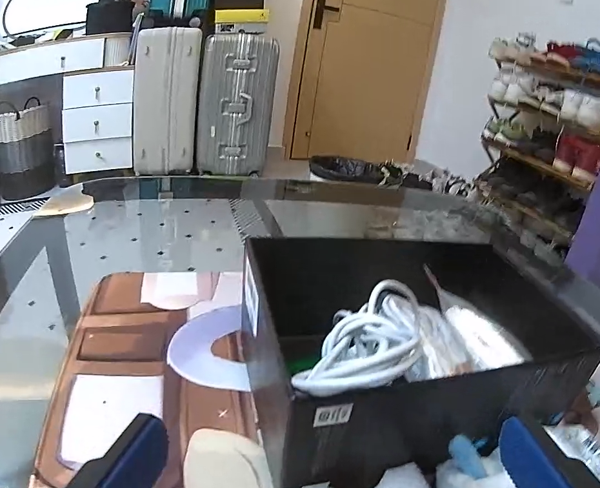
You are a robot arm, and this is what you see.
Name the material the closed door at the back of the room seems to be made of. Wood
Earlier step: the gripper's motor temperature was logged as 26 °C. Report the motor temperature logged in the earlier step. 26 °C
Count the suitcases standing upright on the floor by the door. Two
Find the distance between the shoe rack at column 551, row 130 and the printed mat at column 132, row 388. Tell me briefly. Just about 1878 millimetres.
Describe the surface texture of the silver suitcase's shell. Vertical ridges
